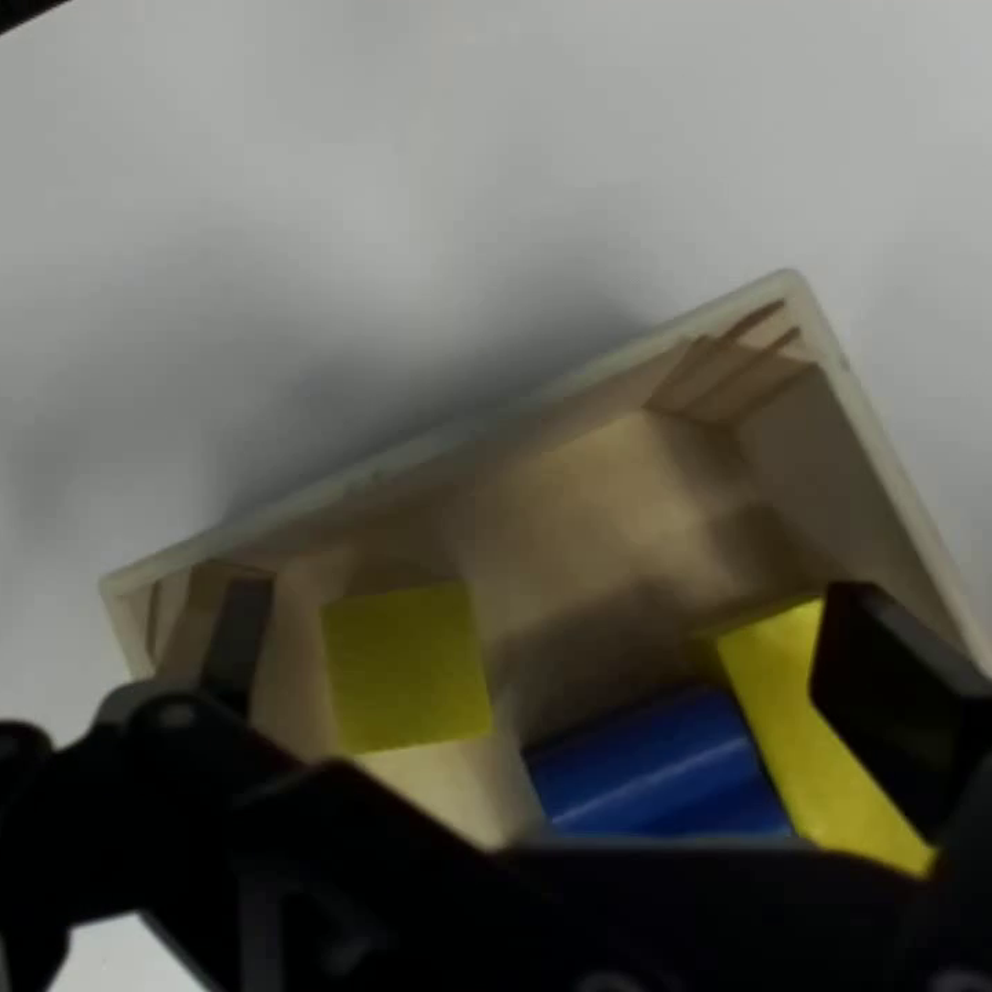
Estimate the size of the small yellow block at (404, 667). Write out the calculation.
Real size ≈ 3.0 cm
Edge pixels: (329, 679), (479, 656)
Size in the image = √((479 - 329)² + (679 - 656)²) = 152 px
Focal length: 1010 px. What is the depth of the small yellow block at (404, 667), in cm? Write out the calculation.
Depth = focal length × real size / size in the image = 1010 × 3.0 / 152 = 19.9 cm
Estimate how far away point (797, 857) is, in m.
0.095
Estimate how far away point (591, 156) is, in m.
0.241
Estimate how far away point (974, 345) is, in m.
0.226
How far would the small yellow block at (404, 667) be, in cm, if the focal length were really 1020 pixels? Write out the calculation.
Depth = focal length × real size / size in the image = 1020 × 3.0 / 152 = 20.1 cm
